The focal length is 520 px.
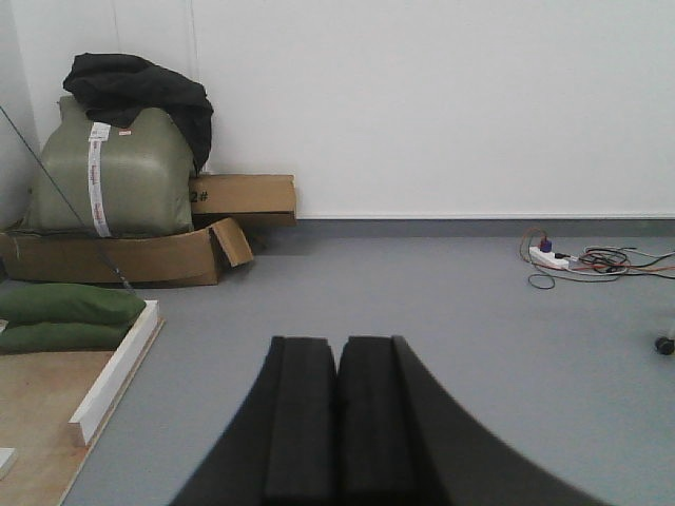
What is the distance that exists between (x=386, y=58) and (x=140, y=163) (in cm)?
117.9

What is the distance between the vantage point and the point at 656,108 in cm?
248.6

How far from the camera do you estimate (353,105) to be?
247.6cm

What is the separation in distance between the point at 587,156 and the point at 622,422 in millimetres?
1526

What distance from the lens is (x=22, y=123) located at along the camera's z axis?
2391 millimetres

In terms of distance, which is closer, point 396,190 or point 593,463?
point 593,463

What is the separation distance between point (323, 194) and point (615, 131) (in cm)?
143.8

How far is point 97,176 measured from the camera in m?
2.01

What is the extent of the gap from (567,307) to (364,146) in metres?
1.16

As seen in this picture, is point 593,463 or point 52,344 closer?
point 593,463

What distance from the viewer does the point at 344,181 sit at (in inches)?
102.86

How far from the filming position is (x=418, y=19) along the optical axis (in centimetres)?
234.0

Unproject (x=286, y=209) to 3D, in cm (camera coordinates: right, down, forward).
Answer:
(-22.9, -11.8, 232.5)

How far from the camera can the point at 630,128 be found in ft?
8.27

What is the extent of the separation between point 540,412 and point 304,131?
162.7 centimetres

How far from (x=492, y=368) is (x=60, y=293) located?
1.40m

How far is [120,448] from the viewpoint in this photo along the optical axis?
1.32m

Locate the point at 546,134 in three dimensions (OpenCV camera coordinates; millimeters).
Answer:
(1004, -488, 2528)

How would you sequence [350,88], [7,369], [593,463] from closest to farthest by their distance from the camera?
1. [593,463]
2. [7,369]
3. [350,88]

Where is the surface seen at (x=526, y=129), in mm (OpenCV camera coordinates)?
(905, -512, 2519)

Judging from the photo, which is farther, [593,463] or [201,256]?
[201,256]

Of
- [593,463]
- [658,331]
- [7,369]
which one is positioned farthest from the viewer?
[658,331]

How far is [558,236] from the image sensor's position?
271.4 cm
